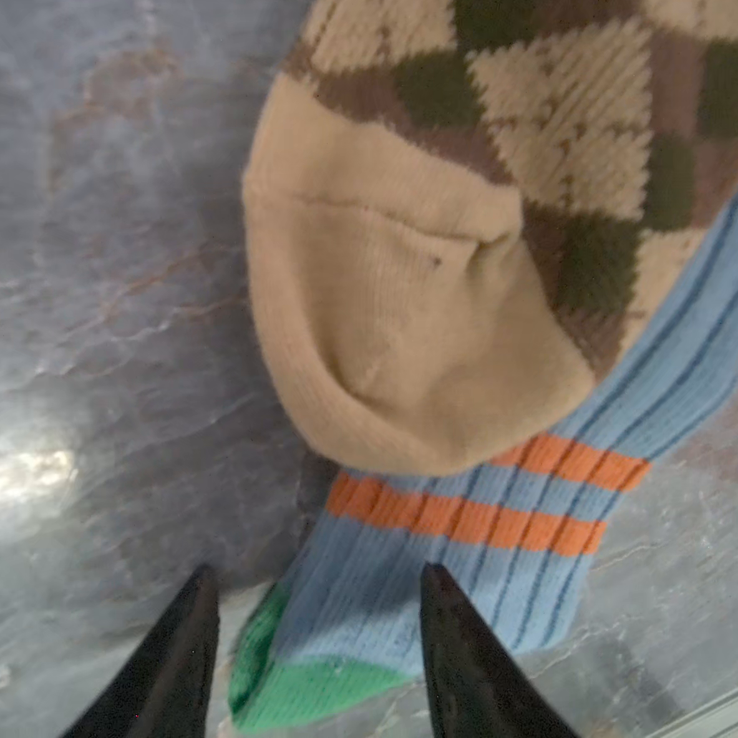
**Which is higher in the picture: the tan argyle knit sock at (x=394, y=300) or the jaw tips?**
the tan argyle knit sock at (x=394, y=300)

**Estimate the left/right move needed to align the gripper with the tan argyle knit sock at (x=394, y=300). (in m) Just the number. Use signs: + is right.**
0.012

